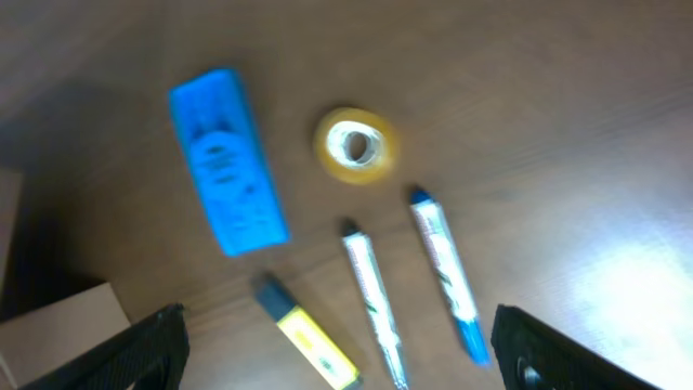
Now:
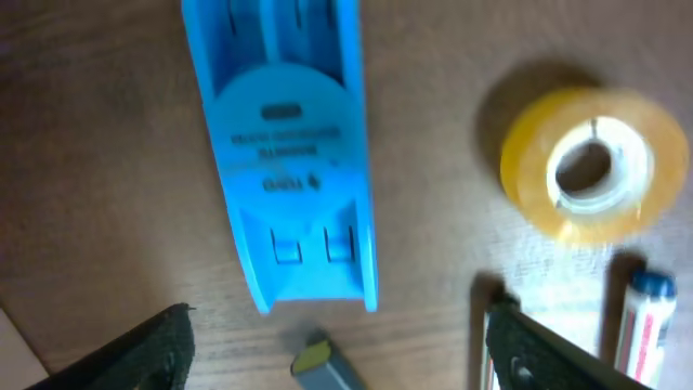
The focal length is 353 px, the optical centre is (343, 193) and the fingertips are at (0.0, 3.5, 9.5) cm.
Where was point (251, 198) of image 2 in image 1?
[211, 189]
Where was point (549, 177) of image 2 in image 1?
[333, 152]
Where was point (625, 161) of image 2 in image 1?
[369, 138]
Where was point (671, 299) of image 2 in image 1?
[430, 202]
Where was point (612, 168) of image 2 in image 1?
[367, 143]
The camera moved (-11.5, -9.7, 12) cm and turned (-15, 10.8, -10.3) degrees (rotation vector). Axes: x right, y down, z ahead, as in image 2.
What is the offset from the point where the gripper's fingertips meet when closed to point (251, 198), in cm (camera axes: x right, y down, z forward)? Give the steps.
In image 1: (211, 189)
Lens distortion: small
With the camera's turn undone = (211, 189) rotated by (15, -10.8, 10.3) degrees = (132, 55)
Disparity in y = 55 − 198 = -143 px
Pixels from centre = 55 − 193 = -138 px
Depth = (focal length × move down − pixels from centre × move ahead) / disparity = (353 × (-9.7) − (-138) × 12) / (-143) = (-3424.1 − (-1656)) / (-143) = -1768.1 / (-143) = 12.4 cm
Right of the camera = (x − centre x) × depth / focal length = (251 − 343) × 12.4 / 353 = -3.2 cm
Down from the camera = (y − centre y) × depth / focal length = (198 − 193) × 12.4 / 353 = 0.2 cm
Offset = (right, down, depth) − fingertips = (-3.2, 0.2, 12.4) − (0.0, 3.5, 9.5) = (-3.2, -3.3, 2.9) cm
Between the fingers? no
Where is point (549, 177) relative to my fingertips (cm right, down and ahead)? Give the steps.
In image 1: (333, 152)
Lens distortion: small
With the camera's turn undone = (333, 152) rotated by (15, -10.8, 10.3) degrees = (279, 44)
Disparity in x = 279 − 549 = -270 px
Pixels from centre = 279 − 343 = -64 px
Depth = (focal length × move right − pixels from centre × move ahead) / disparity = (353 × (-11.5) − (-64) × 12) / (-270) = (-4059.5 − (-768)) / (-270) = -3291.5 / (-270) = 12.2 cm
Right of the camera = (x − centre x) × depth / focal length = (549 − 343) × 12.2 / 353 = 7.1 cm
Down from the camera = (y − centre y) × depth / focal length = (177 − 193) × 12.2 / 353 = -0.6 cm
Offset = (right, down, depth) − fingertips = (7.1, -0.6, 12.2) − (0.0, 3.5, 9.5) = (7.1, -4.1, 2.7) cm
Between the fingers? no
